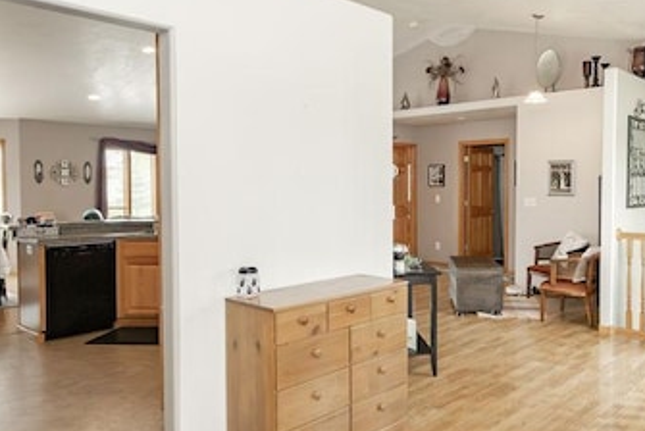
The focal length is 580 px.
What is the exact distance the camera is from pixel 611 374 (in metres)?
4.06

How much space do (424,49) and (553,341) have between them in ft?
17.6

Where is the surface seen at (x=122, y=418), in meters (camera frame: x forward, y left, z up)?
(3.60, 1.14, -1.18)

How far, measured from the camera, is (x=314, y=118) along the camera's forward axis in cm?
329

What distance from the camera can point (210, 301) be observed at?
2.82 m

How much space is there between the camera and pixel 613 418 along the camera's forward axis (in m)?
3.29

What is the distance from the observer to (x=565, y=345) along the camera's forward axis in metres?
4.83

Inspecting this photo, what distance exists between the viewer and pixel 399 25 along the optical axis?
7.71 metres

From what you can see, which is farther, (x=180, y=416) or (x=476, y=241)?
(x=476, y=241)

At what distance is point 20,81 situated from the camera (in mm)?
6682

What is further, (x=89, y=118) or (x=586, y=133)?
(x=89, y=118)

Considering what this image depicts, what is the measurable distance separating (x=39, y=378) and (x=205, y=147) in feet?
8.52

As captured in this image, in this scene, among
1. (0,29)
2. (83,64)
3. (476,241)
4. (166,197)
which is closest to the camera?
(166,197)

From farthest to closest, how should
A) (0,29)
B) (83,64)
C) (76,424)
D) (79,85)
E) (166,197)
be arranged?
1. (79,85)
2. (83,64)
3. (0,29)
4. (76,424)
5. (166,197)

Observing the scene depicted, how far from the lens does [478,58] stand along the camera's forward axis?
26.4 ft

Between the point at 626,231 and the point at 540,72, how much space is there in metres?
2.57

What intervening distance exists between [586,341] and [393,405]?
2.64 m

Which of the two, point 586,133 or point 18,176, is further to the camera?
point 18,176

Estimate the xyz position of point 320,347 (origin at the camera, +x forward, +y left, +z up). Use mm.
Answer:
(2782, -4, -619)

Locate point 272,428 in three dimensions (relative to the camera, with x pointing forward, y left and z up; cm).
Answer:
(261, 20, -93)

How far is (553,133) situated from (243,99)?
4899 mm

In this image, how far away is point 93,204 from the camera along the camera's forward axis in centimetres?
1040

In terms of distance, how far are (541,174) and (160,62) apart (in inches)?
209
